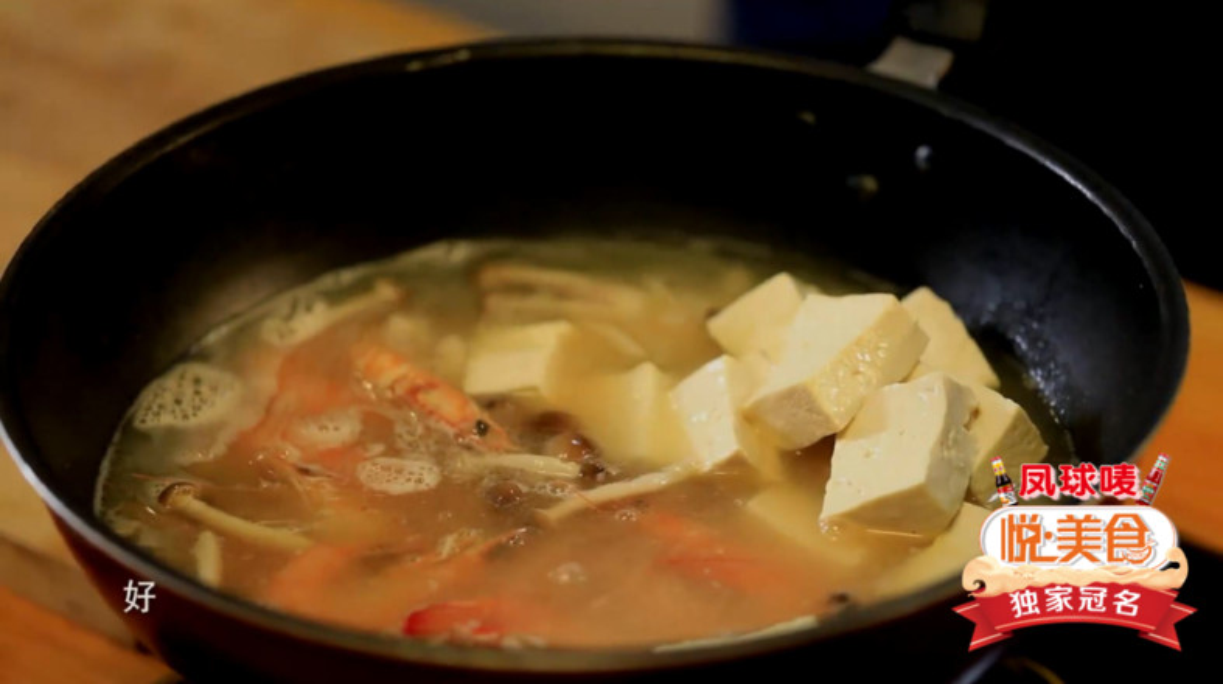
Depth to the cooked shrimp at (428, 397), please. I need it in cm. Leave out the unit.
=> 46.2
Depth to the enoki mushroom at (227, 521), please. I need it in cm. Leave out the unit.
=> 42.5
Depth to the tofu piece at (833, 366), please. I need it in cm. Leave out the unit.
=> 43.2
Depth to the spot at pixel (233, 378), please. I need it in cm. Leave out the unit.
=> 47.5
Depth to the spot at pixel (978, 459), please. I need it in cm. Leave out the unit.
=> 42.2
Depth to the spot at pixel (1142, 53), please. I need it in cm. Leave out the unit.
=> 47.9
How far is the cooked shrimp at (428, 397) away from the tofu piece at (833, 366)? I need it in cm. Leave out the unit.
=> 9.9
Quick check: how far is the spot at pixel (233, 378) from the enoki mushroom at (227, 521)? I need it in cm. Leave out the unit.
=> 6.0
